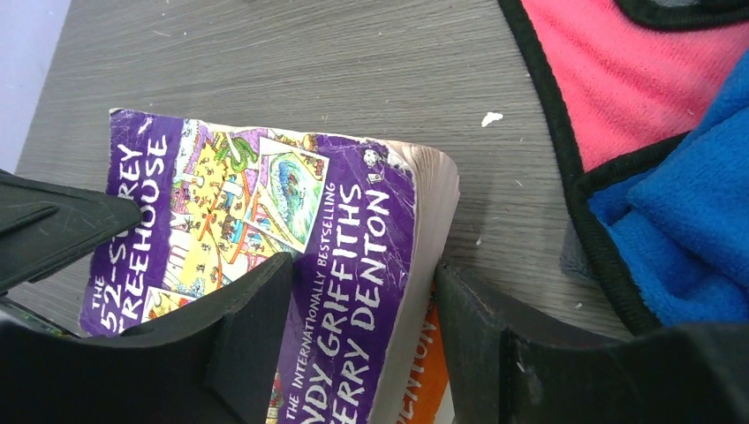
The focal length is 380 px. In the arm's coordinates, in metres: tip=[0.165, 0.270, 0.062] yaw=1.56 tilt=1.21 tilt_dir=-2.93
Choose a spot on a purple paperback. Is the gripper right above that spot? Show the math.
Purple paperback: at (245, 193)
Going straight down, the gripper lands at: (362, 263)
Error right in the image: about -0.050 m
Error up in the image: about 0.032 m
Image right, in the arm's axes = (cos(yaw), sin(yaw)) = (cos(1.56), sin(1.56)) = (0.011, 1.000)
Image up, in the arm's axes = (-sin(yaw), cos(yaw)) = (-1.000, 0.011)
Move = error right * image right + error up * image up = -0.050 * (0.011, 1.000) + 0.032 * (-1.000, 0.011) = (-0.033, -0.050) m
Target = tip + move = (0.165, 0.270) + (-0.033, -0.050) = (0.132, 0.220) m
Distance to move = sqrt((-0.033)^2 + (-0.050)^2) = 0.060 m
Lined up (within 0.02 m)? 0.060 >= 0.02, so no
